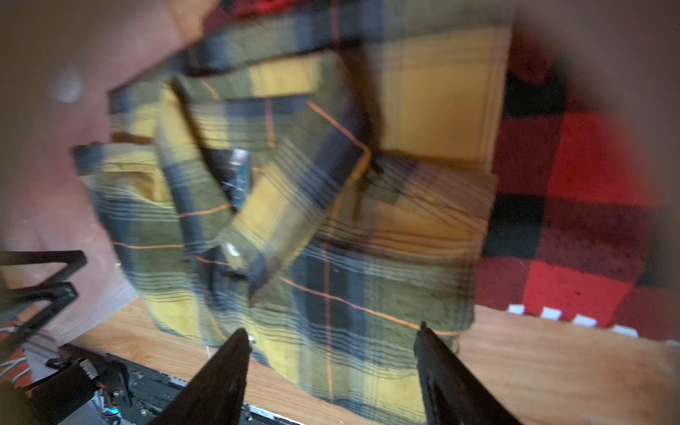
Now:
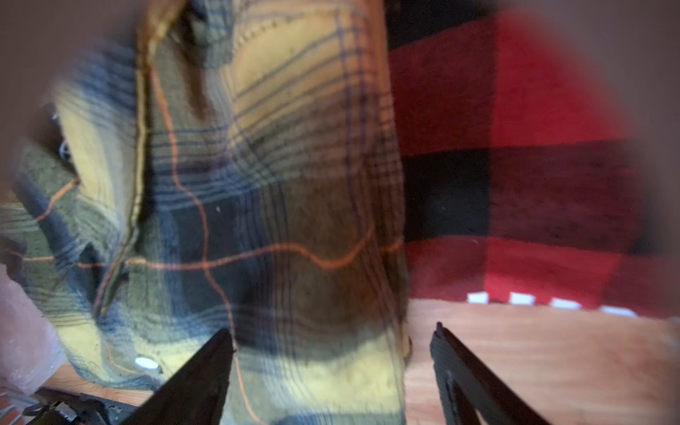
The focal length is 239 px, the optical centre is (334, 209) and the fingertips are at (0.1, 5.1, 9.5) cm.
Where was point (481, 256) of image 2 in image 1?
[525, 275]
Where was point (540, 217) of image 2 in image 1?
[575, 250]
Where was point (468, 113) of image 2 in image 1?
[533, 172]
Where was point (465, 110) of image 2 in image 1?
[531, 169]
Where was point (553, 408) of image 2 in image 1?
[564, 417]
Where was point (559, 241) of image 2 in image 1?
[587, 269]
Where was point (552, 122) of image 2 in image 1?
[593, 185]
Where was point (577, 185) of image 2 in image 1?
[605, 229]
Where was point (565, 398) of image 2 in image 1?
[576, 408]
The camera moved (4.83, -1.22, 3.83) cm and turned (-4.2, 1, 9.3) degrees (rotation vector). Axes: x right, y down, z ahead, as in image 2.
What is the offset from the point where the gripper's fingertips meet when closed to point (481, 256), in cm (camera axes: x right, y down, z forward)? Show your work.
Same point in image 1: (525, 275)
Lens distortion: small
With the camera's turn undone = (525, 275) rotated by (4.2, -1, -9.3) degrees = (522, 225)
Parallax in x = 522 - 481 = 41 px
Pixels from centre = 522 - 334 = 188 px
Depth = (focal length * move right - pixels from centre * move ahead) / parallax = (239 * 4.83 - 188 * 3.83) / 41 = (1154.37 - 720.04) / 41 = 434.33 / 41 = 10.6 cm
Right of the camera = (x - centre x) * depth / focal length = (481 - 334) * 10.6 / 239 = 6.5 cm
Down from the camera = (y - centre y) * depth / focal length = (256 - 209) * 10.6 / 239 = 2.1 cm
From the fingertips = (right, down, depth) - fingertips = (6.5, 2.1, 10.6) - (0.1, 5.1, 9.5) = (6.4, -3.0, 1.1) cm
Would closing now pinch that exact spot? no
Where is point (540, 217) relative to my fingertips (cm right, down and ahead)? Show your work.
Same point in image 1: (575, 250)
Lens distortion: small
With the camera's turn undone = (575, 250) rotated by (4.2, -1, -9.3) degrees = (568, 194)
Parallax in x = 568 - 540 = 28 px
Pixels from centre = 568 - 334 = 234 px
Depth = (focal length * move right - pixels from centre * move ahead) / parallax = (239 * 4.83 - 234 * 3.83) / 28 = (1154.37 - 896.22) / 28 = 258.15 / 28 = 9.2 cm
Right of the camera = (x - centre x) * depth / focal length = (540 - 334) * 9.2 / 239 = 7.9 cm
Down from the camera = (y - centre y) * depth / focal length = (217 - 209) * 9.2 / 239 = 0.3 cm
From the fingertips = (right, down, depth) - fingertips = (7.9, 0.3, 9.2) - (0.1, 5.1, 9.5) = (7.8, -4.8, -0.3) cm
Would closing now pinch that exact spot? no
